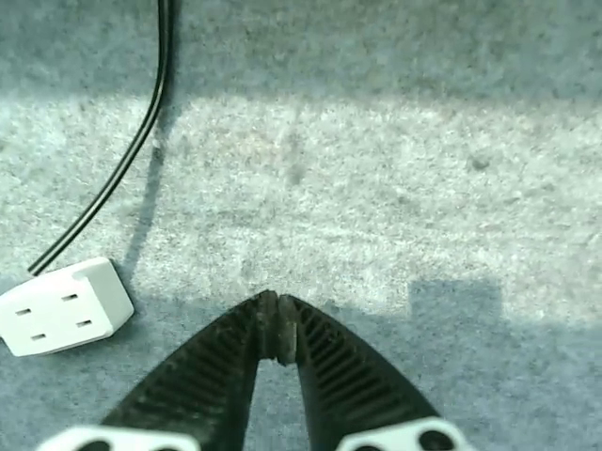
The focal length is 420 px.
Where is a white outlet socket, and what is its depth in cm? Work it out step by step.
Pixel: (61, 304)
Edges: (51, 271), (74, 345)
Span in pixels = √((74 − 51)² + (345 − 271)²) = 77 px
Actual span ≈ 3.1 cm
Distance = focal length × actual span ÷ span in pixels = 420 × 3.1 ÷ 77 = 16.9 cm
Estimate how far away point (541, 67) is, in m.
0.155
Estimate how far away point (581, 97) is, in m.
0.156
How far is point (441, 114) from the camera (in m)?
0.161
